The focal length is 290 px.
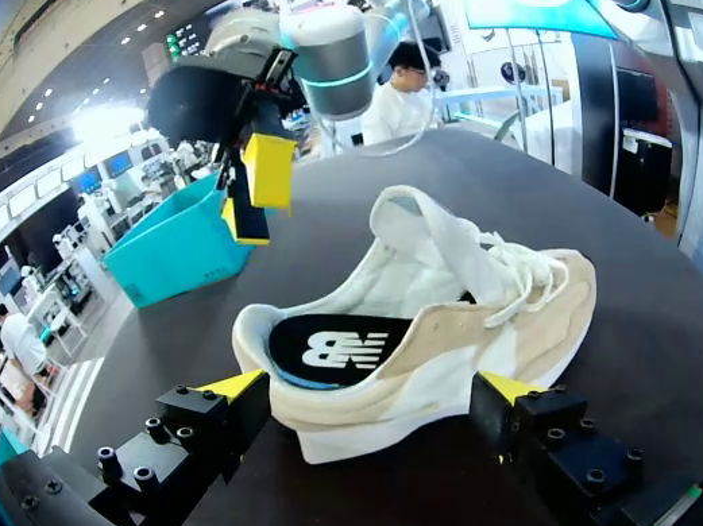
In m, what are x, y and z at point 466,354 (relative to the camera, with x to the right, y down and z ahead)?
(0.062, 0.050, 0.142)

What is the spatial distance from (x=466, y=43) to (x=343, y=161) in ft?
14.652

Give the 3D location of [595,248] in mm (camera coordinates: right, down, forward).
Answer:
(299, -19, 256)

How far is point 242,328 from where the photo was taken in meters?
0.151

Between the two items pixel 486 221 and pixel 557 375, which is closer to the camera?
pixel 557 375

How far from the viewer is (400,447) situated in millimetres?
175

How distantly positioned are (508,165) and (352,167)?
0.425 metres

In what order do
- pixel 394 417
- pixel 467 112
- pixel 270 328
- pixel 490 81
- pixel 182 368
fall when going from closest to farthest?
pixel 394 417
pixel 270 328
pixel 182 368
pixel 490 81
pixel 467 112

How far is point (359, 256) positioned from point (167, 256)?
34.0cm

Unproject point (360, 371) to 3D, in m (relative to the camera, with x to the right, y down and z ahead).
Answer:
(0.005, 0.062, 0.156)

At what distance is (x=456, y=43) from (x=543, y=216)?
5.178m

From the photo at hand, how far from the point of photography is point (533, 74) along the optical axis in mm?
2382

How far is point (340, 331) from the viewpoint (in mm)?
181

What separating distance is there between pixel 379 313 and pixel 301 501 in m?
0.159

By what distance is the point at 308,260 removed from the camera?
1.408 ft

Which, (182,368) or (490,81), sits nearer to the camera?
(182,368)

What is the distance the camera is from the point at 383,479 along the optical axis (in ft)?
0.514

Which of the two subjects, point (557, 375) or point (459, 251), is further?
point (557, 375)

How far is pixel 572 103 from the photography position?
1246mm

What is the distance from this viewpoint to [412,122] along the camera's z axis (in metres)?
1.269

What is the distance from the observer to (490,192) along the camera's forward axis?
44.1 cm

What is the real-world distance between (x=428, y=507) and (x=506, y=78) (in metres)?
4.094

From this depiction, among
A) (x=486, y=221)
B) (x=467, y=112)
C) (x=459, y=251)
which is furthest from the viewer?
(x=467, y=112)
